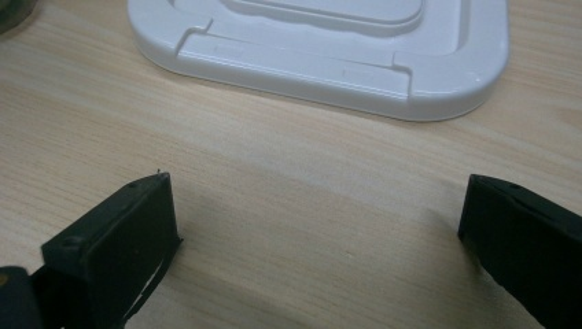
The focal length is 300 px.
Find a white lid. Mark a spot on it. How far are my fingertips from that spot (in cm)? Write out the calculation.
Where the fingertips would meet: at (314, 181), depth: about 11.2 cm
White lid: at (397, 58), depth: about 11.7 cm
Forward = object depth - fingertip depth = 11.7 - 11.2 = 0.5 cm
Right of the fingertips: about 3.3 cm
Down from the fingertips: about -4.8 cm
Straight-line distance = sqrt(forward^2 + right^2 + down^2) = sqrt(0.5^2 + 3.3^2 + (-4.8)^2) = 5.8 cm
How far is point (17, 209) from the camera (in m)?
0.102
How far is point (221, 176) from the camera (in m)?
0.107
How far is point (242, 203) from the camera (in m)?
0.102
